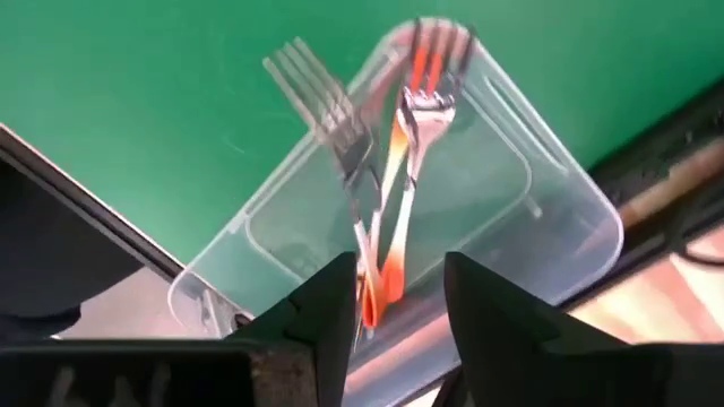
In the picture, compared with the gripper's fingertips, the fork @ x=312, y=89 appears higher.
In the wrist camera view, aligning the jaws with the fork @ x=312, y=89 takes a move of 4 cm to the left and 4 cm up.
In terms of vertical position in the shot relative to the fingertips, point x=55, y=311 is further down.
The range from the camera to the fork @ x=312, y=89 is 22 cm.
